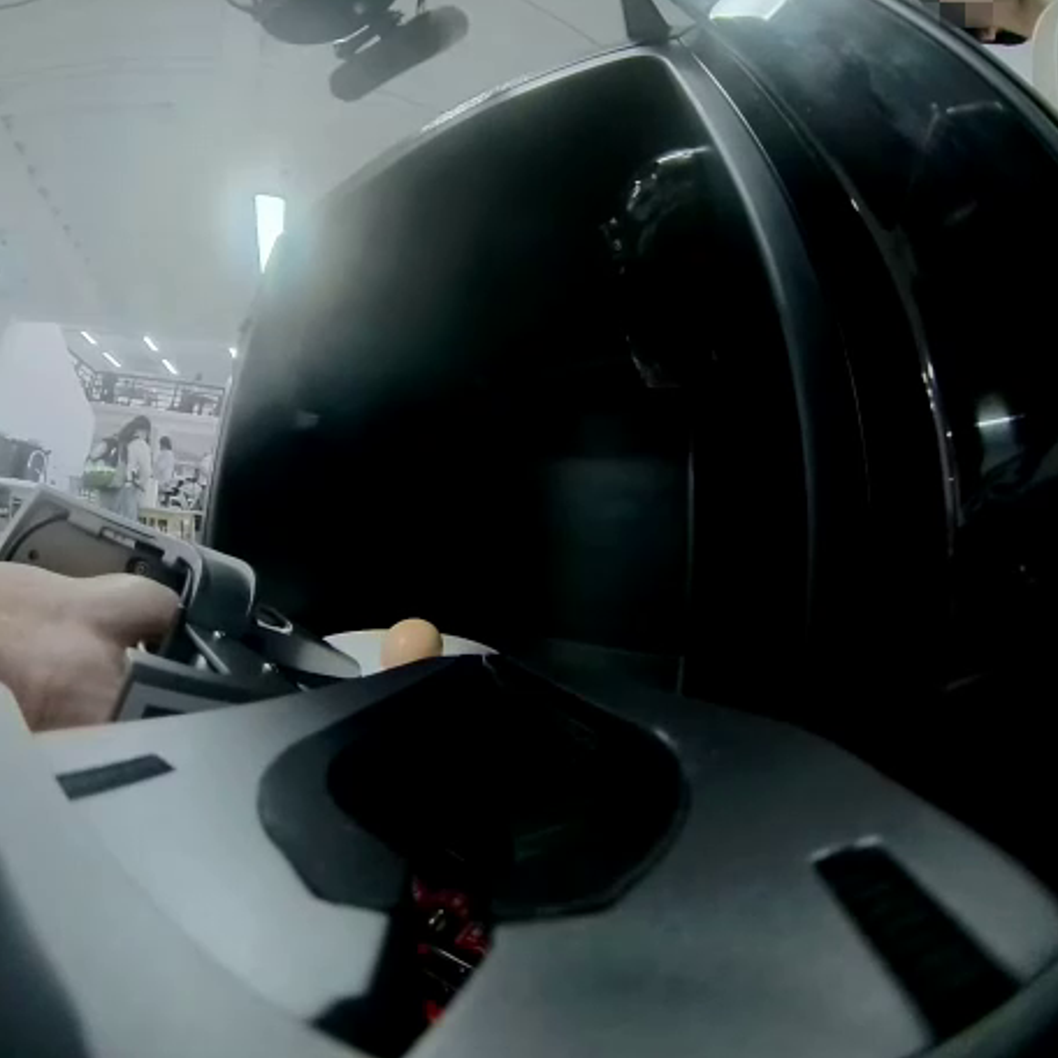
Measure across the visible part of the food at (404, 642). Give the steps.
Actual span: about 3.9 cm
Opposite edges: (384, 648), (440, 633)
Span in pixels = sqrt((440 - 384)^2 + (648 - 633)^2) = 58 px
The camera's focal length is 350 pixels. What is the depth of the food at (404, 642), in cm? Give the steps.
Depth = focal length * actual span / span in pixels = 350 * 3.9 / 58 = 23.5 cm
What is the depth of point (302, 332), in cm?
26.5
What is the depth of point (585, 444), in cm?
39.1
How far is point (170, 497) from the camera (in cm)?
311.0
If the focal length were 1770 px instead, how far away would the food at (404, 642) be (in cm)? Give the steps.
Depth = focal length * actual span / span in pixels = 1770 * 3.9 / 58 = 119.0 cm
